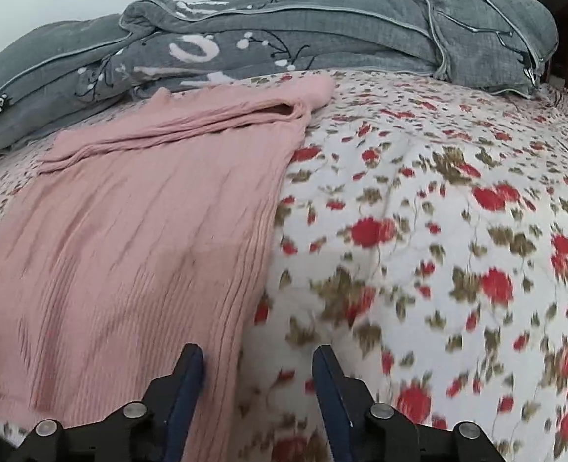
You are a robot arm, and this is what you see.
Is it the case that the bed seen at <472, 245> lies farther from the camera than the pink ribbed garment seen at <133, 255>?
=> nope
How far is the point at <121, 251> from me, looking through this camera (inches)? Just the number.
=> 6.6
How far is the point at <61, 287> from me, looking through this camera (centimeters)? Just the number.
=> 15.5
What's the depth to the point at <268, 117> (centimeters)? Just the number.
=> 27.5
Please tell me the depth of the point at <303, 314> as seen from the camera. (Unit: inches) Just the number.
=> 5.2
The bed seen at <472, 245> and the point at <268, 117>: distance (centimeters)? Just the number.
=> 20.9
